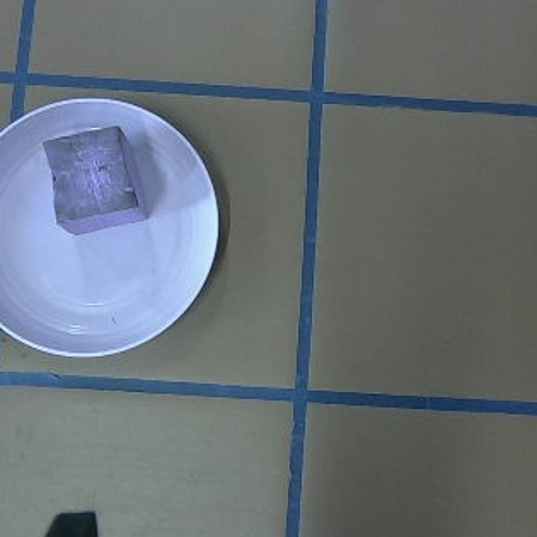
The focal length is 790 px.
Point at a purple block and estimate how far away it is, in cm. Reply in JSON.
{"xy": [94, 178], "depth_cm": 56.0}
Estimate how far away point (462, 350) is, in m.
0.618
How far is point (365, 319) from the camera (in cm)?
62.0
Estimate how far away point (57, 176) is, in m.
0.560
